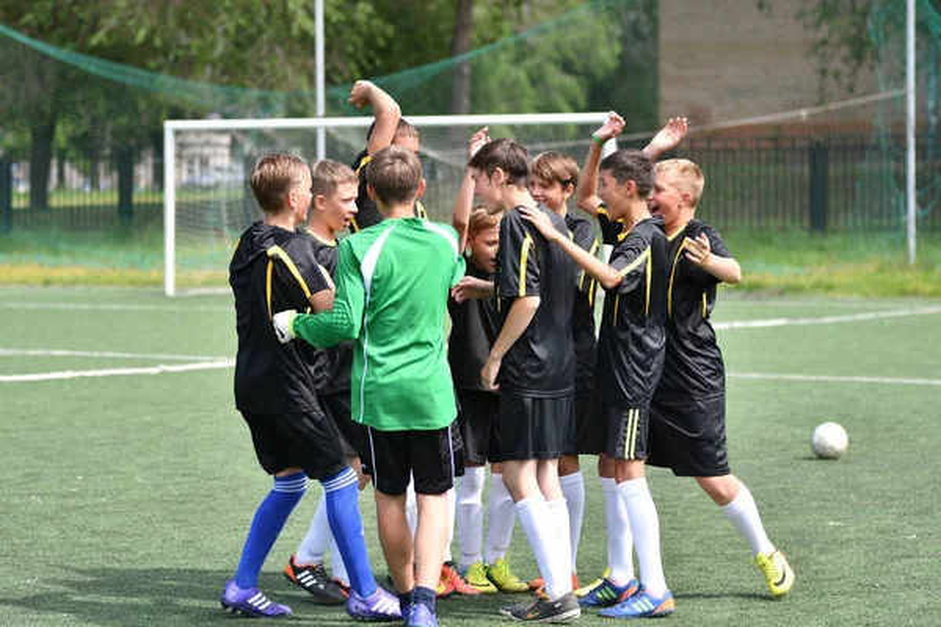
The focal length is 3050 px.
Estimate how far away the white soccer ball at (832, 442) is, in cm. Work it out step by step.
Opposite edges: (810, 440), (848, 440)
Real size ≈ 21.7 cm
Apparent size = 848 - 810 = 38 px
Distance from the camera = focal length * real size / apparent size = 3050 * 21.7 / 38 = 1741.7 cm
